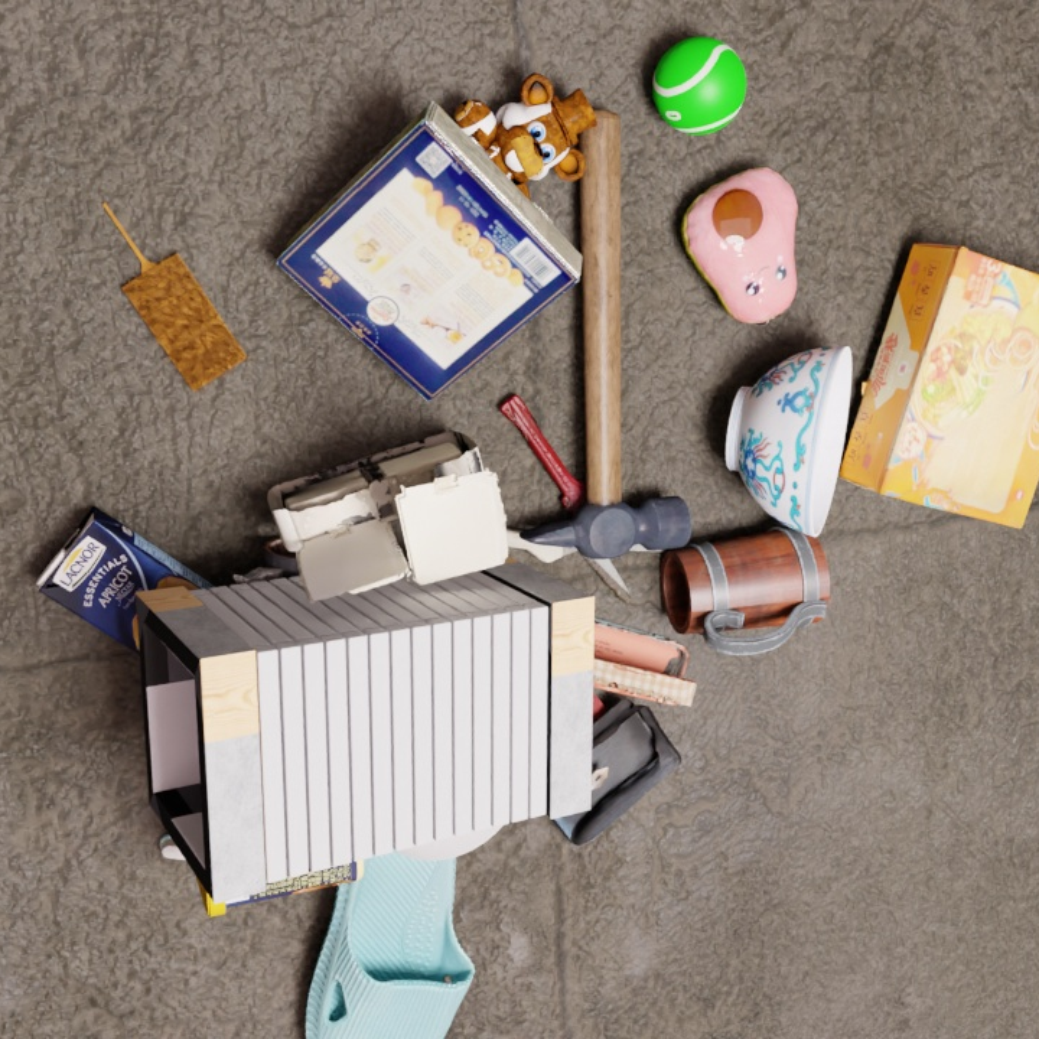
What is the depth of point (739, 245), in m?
0.95
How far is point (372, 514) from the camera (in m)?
0.83
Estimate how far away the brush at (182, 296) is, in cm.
86.7
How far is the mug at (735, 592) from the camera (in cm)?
102.1
